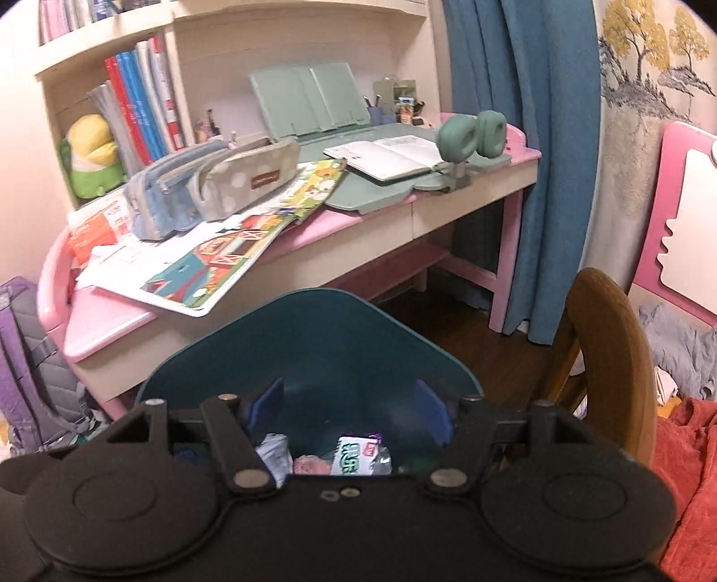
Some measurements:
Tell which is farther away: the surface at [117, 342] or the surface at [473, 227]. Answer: the surface at [473, 227]
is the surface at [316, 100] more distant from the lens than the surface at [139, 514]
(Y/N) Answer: Y
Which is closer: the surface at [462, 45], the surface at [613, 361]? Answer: the surface at [613, 361]
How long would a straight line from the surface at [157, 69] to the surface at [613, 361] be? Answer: 31.1 inches
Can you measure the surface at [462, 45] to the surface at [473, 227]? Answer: 26.0 inches
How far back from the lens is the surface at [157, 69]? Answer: 17.2 inches
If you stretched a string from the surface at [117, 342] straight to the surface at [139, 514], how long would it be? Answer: 14.5 inches
